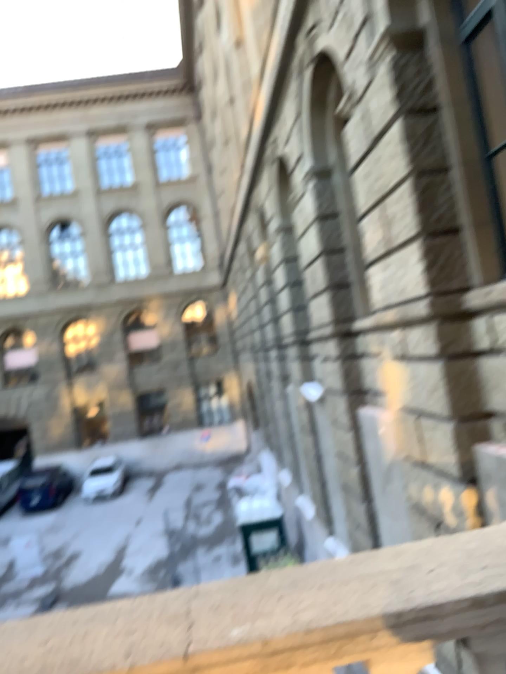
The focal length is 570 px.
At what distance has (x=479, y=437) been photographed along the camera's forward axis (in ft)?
15.0

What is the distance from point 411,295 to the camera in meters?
4.81

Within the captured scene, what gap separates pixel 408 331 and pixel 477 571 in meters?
3.83

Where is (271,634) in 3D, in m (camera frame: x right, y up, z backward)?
(0.04, -0.58, -1.08)

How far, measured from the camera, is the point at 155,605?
133 centimetres

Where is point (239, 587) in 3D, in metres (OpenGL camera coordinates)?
(-0.03, -0.61, -1.34)

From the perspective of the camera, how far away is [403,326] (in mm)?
4957

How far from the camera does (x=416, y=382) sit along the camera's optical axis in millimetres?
4898

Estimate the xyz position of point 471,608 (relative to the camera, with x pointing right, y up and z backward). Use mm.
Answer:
(465, -590, -1204)

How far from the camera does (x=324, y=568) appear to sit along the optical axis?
1.31 m

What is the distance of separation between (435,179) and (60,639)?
14.7 feet

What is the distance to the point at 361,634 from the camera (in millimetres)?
1143

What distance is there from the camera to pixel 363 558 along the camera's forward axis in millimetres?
1371

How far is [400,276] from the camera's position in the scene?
496 cm
